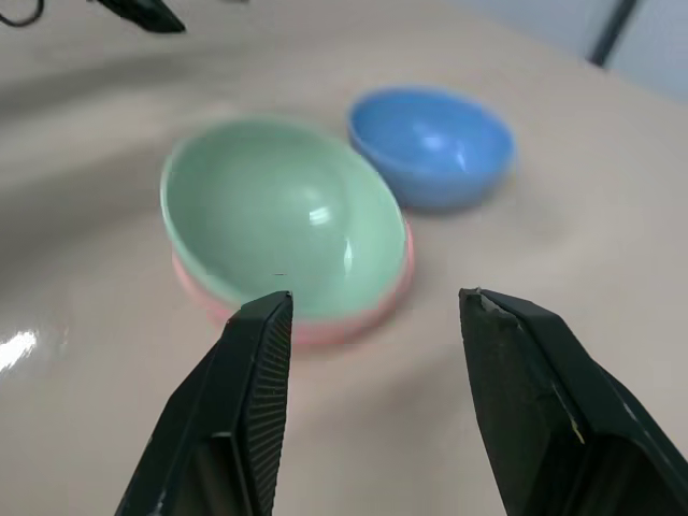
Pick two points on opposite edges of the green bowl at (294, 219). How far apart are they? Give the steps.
Real size ≈ 13.5 cm
Endpoints: (161, 190), (404, 244)
Size in pixels = √((404 - 161)² + (244 - 190)²) = 249 px
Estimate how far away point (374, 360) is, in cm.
25.4
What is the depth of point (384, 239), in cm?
26.0
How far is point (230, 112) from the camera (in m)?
0.41
